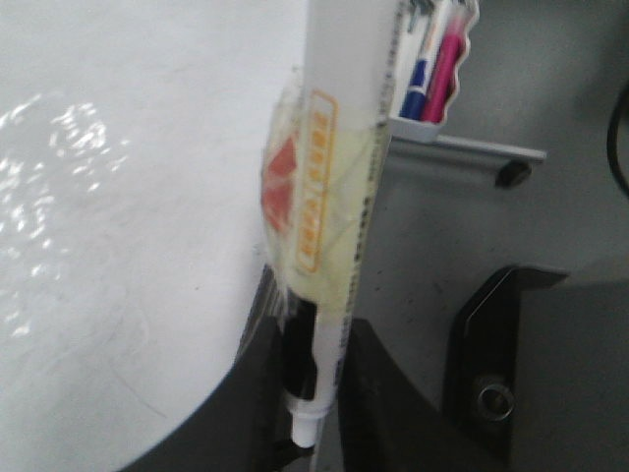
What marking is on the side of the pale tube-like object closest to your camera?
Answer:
Orange characters inside an orange outline
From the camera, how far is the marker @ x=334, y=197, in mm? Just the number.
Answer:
81
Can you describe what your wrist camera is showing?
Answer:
A blurry close-up shows a pale pen-like object with orange writing in front of a shiny whitish surface, with blue and pink pens in a white container at the top and dark gripper-like parts near the bottom.
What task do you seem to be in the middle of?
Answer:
I seem to be handling a pen-like item near a container of pens, perhaps to put it away or having just taken it out.
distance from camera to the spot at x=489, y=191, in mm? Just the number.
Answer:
1084
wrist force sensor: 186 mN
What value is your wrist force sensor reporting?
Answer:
My wrist force sensor is reporting 186 mN.
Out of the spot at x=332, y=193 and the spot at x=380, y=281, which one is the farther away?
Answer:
spot at x=380, y=281
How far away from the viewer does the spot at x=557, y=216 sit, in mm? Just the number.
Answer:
1046
